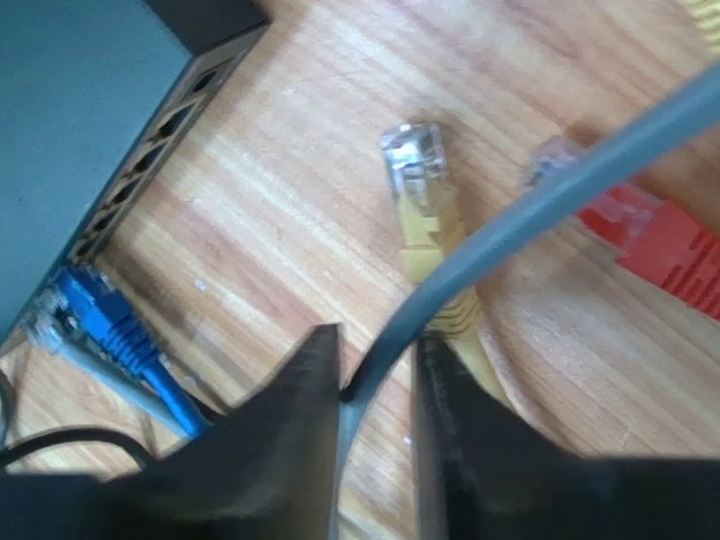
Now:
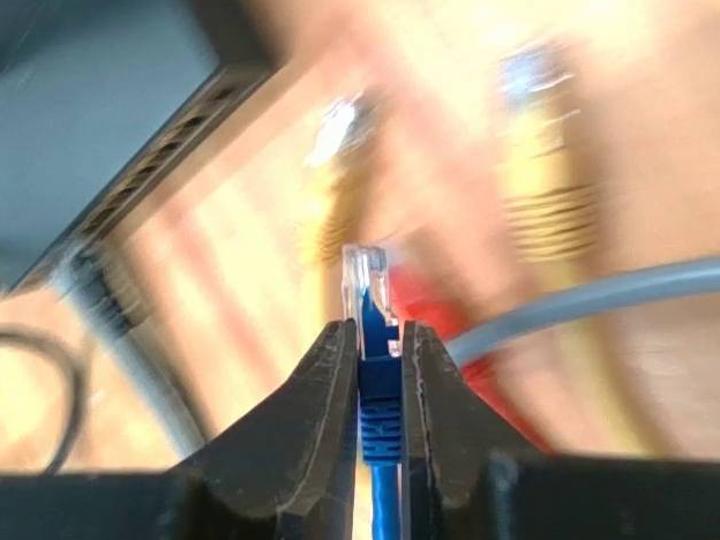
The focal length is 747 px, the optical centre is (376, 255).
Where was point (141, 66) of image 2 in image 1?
[87, 54]
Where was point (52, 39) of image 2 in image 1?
out of view
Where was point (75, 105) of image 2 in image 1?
[22, 142]
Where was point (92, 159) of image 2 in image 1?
[70, 203]
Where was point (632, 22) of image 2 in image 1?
out of view
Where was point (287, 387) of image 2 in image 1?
on the gripper
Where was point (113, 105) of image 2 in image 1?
[70, 123]
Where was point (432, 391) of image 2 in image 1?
on the gripper
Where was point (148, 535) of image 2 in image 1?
on the gripper
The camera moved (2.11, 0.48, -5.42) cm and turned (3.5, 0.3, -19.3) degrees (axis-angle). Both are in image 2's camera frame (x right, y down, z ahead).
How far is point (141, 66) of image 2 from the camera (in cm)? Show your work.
In image 1: (87, 54)
Lens distortion: small
Corrected for the turn = (87, 54) rotated by (-3.5, -0.3, 19.3) degrees = (162, 18)
Disparity in y = 18 - 66 = -48 px
Pixels from centre = 18 - 255 = -237 px
Depth = (focal length * move down - pixels from centre * move ahead) / disparity = (747 * 0.48 - (-237) * (-5.42)) / (-48) = (358.56 - 1284.54) / (-48) = -925.98 / (-48) = 19.3 cm
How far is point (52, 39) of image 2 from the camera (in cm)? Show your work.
In image 1: out of view, so can't triangulate
Depth: about 21.3 cm
